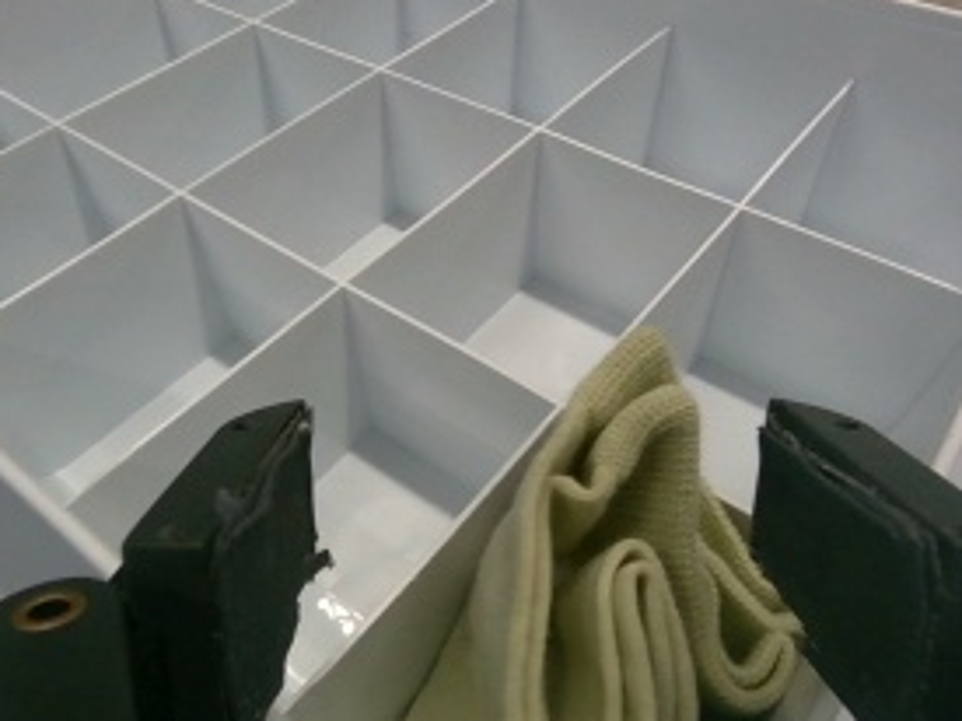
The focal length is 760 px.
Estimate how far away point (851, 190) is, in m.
0.239
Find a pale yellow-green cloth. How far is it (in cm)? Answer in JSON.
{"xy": [627, 628], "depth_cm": 10.3}
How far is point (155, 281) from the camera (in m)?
0.209
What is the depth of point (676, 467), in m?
0.113
